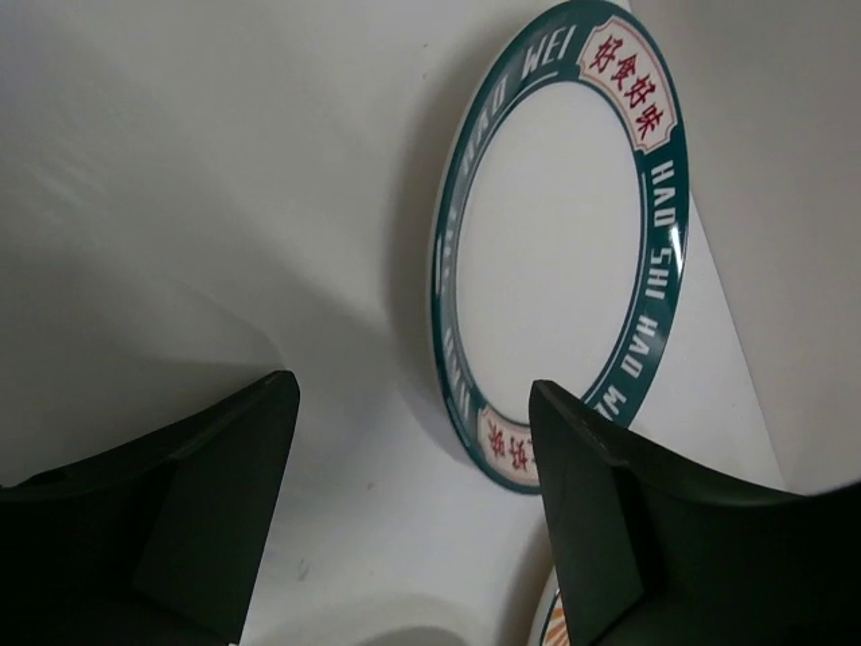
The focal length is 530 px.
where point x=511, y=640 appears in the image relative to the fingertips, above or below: below
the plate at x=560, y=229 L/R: right
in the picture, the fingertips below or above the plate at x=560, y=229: below
